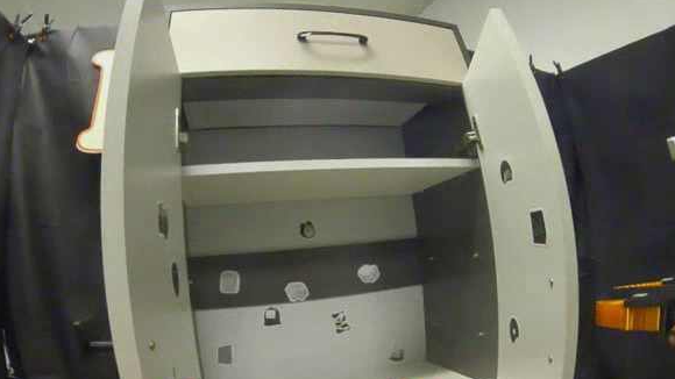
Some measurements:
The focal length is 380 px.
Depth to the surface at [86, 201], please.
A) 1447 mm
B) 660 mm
B) 660 mm
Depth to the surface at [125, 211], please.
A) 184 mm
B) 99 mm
A) 184 mm
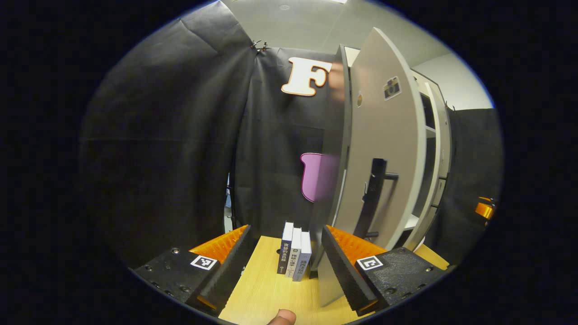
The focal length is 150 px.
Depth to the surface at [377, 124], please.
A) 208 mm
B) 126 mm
A) 208 mm
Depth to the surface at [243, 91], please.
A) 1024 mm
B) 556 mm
B) 556 mm
